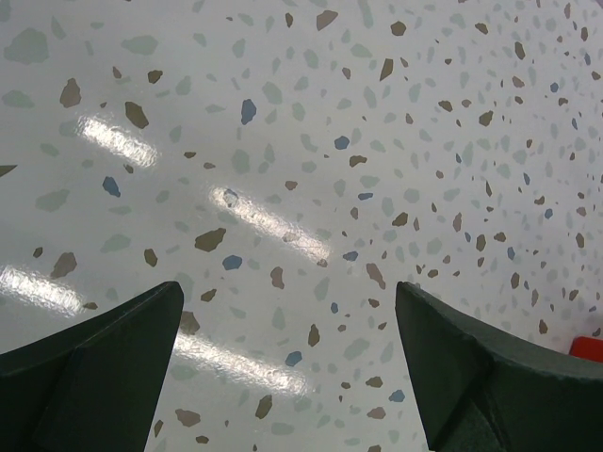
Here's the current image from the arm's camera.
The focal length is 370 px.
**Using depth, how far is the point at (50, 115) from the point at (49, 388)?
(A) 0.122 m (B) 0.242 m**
(B) 0.242 m

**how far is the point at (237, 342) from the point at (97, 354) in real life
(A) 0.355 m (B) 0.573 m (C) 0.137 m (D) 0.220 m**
(D) 0.220 m

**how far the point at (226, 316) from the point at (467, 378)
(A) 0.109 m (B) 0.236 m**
(B) 0.236 m

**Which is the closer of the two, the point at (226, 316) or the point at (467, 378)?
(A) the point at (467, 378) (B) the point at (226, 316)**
(A) the point at (467, 378)

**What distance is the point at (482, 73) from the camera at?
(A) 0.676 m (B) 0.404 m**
(B) 0.404 m

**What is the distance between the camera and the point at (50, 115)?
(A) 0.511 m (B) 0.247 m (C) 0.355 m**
(B) 0.247 m

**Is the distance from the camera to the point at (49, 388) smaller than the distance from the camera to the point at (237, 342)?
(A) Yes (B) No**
(A) Yes

